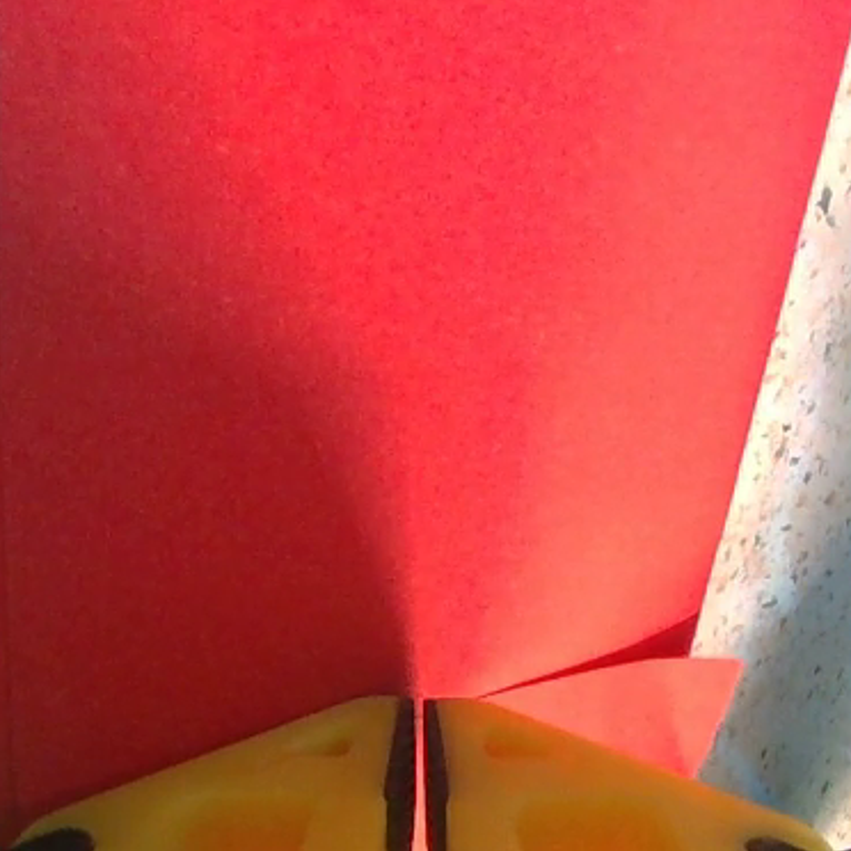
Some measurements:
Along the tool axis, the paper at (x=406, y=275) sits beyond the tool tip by 8 millimeters.
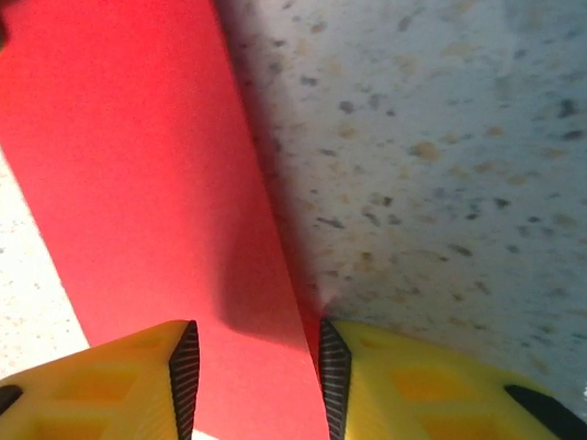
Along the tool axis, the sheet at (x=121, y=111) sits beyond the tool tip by 28 millimeters.
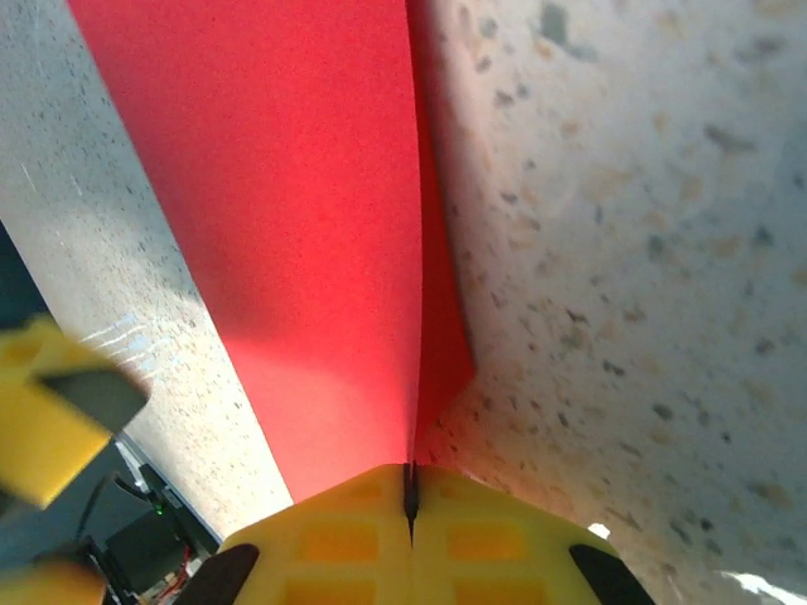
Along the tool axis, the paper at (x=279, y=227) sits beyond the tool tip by 38 millimeters.
